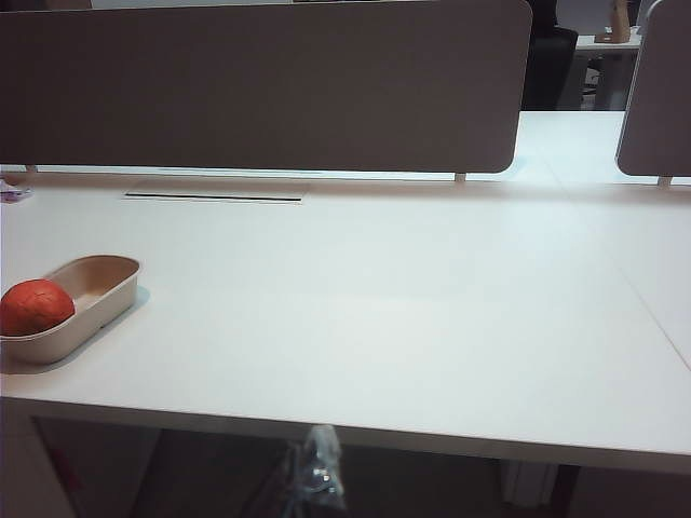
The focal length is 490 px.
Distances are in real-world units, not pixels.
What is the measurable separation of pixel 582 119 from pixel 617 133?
0.600ft

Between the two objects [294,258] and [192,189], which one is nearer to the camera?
[294,258]

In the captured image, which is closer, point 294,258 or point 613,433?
point 613,433

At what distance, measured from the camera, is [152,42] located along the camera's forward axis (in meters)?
0.97

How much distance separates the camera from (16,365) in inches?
21.27

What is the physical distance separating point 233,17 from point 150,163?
1.249 feet

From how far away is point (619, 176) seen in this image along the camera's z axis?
1.05 m

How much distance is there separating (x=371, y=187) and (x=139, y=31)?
54.8 centimetres

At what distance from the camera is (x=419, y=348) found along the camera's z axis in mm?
550

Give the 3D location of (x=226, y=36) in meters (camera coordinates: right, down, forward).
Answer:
(-0.241, -0.426, 0.949)

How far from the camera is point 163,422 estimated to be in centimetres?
48.2

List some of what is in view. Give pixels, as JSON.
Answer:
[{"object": "lunchbox", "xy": [106, 283]}]

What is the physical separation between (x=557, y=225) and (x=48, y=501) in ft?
3.33

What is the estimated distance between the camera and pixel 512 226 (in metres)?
0.84

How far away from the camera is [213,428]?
0.48m

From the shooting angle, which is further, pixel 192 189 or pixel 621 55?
pixel 621 55

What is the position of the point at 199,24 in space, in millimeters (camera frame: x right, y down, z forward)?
(-292, -447, 945)

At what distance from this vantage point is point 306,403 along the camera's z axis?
479 millimetres
